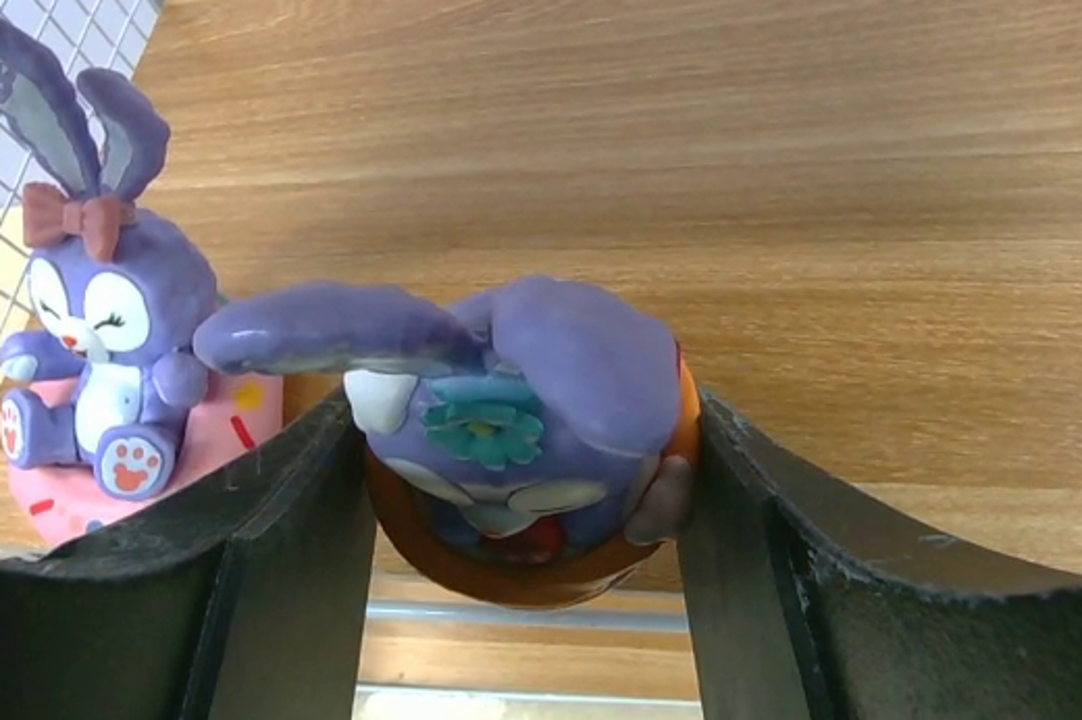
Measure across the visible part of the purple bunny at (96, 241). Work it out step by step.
True size ≈ 7.7 cm
Opposite edges: (80, 76), (123, 498)
Apparent size = √((123 - 80)² + (498 - 76)²) = 424 px
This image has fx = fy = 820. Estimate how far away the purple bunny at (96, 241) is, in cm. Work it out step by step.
Distance = focal length × true size / apparent size = 820 × 7.7 / 424 = 14.9 cm
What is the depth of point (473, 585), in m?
0.115
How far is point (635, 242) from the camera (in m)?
0.189
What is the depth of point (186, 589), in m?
0.063
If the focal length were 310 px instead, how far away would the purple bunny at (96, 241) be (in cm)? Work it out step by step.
Distance = focal length × true size / apparent size = 310 × 7.7 / 424 = 5.6 cm
